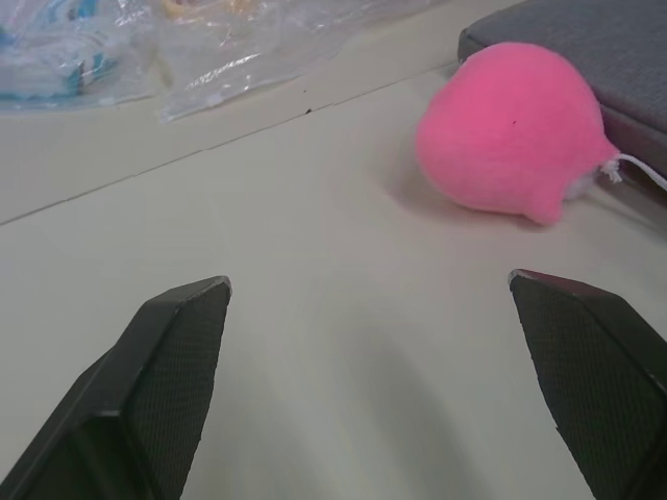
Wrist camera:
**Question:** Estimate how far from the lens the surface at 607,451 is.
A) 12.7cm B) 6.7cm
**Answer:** B

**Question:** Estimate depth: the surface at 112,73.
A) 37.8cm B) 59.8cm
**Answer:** A

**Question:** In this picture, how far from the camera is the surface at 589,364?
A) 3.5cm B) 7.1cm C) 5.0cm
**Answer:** B

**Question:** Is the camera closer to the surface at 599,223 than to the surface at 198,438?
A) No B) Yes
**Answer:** A

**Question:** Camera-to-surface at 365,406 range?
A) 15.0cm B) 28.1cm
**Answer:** A

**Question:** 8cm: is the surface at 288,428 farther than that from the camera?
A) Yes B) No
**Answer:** A

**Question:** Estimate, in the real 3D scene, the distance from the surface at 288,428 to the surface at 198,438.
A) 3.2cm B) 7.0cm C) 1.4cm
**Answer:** B

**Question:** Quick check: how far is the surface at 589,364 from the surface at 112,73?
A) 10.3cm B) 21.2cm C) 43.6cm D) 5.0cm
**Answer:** C

